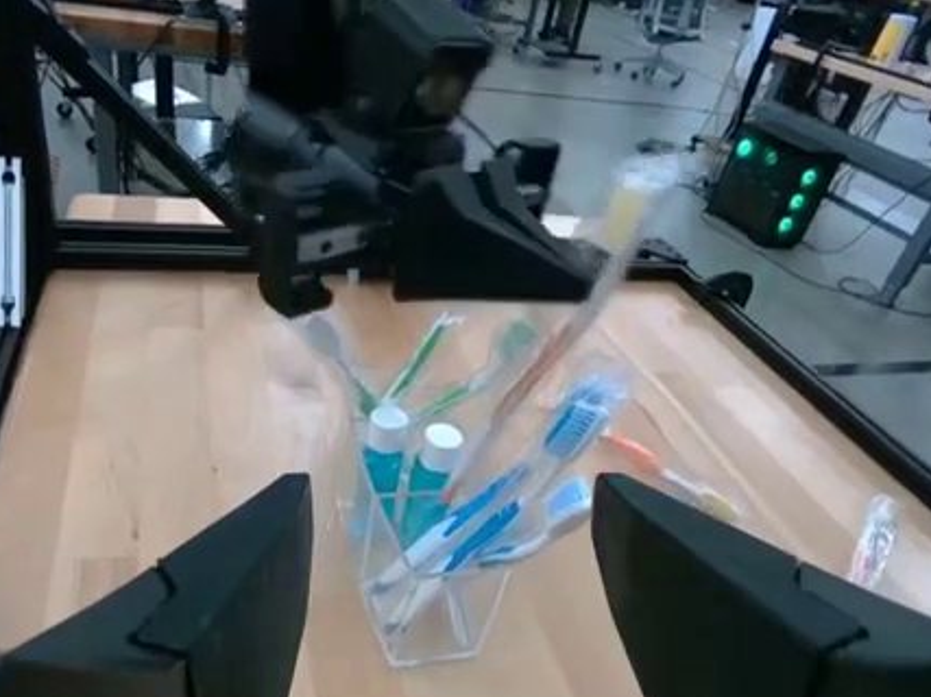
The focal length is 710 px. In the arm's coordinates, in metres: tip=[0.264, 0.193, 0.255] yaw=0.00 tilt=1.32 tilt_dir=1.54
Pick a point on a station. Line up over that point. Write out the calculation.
Station: at (443, 521)
Spot straight below the gripper: below the picture
Error right in the picture ≈ 0.042 m
Error up in the picture ≈ 0.204 m
Picture right, in the arm's axes = (cos(yaw), sin(yaw)) = (cos(0.00), sin(0.00)) = (1.000, 0.000)
Picture up, in the arm's axes = (-sin(yaw), cos(yaw)) = (0.000, 1.000)
Move = error right · picture right + error up · picture up = 0.042 · (1.000, 0.000) + 0.204 · (0.000, 1.000) = (0.042, 0.204) m
Goal = tip + move = (0.264, 0.193) + (0.042, 0.204) = (0.306, 0.397) m
Length of the move = √(0.042² + 0.204²) = 0.208 m
Already lined up (within 0.02 m)? 0.208 ≥ 0.02, so no
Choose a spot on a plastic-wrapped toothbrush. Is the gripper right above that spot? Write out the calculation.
Plastic-wrapped toothbrush: at (613, 240)
Spot straight below the gripper: below the picture
Error right in the picture ≈ 0.080 m
Error up in the picture ≈ 0.182 m
Picture right, in the arm's axes = (cos(yaw), sin(yaw)) = (cos(0.00), sin(0.00)) = (1.000, 0.000)
Picture up, in the arm's axes = (-sin(yaw), cos(yaw)) = (0.000, 1.000)
Move = error right · picture right + error up · picture up = 0.080 · (1.000, 0.000) + 0.182 · (0.000, 1.000) = (0.080, 0.182) m
Goal = tip + move = (0.264, 0.193) + (0.080, 0.182) = (0.344, 0.375) m
Length of the move = √(0.080² + 0.182²) = 0.199 m
Lined up (within 0.02 m)? 0.199 ≥ 0.02, so no
